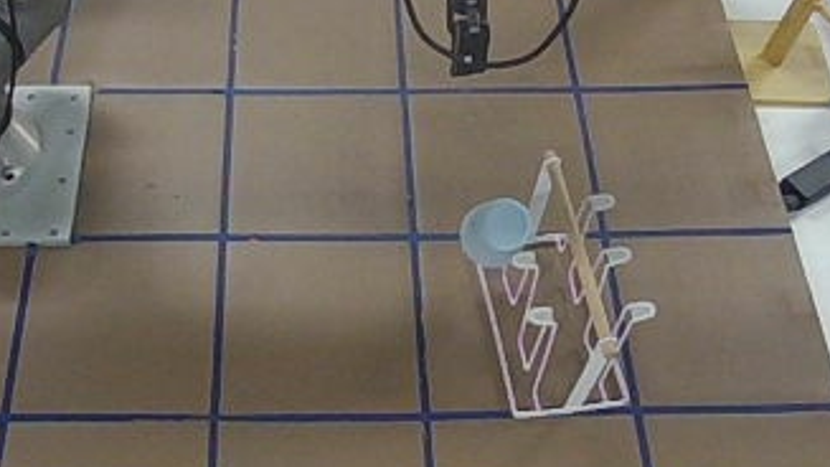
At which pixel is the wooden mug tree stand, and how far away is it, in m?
(793, 54), 1.400 m
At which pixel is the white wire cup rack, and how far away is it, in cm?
(559, 336), 111.1 cm
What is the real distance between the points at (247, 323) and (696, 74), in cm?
72.4
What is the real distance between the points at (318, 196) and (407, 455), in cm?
36.2
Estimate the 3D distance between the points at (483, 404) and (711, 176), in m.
0.456
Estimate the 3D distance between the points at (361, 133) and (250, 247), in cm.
23.2
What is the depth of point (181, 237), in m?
1.184
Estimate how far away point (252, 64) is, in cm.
131.5
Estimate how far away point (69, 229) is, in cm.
117.7
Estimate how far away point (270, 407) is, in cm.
106.8
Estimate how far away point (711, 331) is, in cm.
111.0
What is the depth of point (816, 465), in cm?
102.6
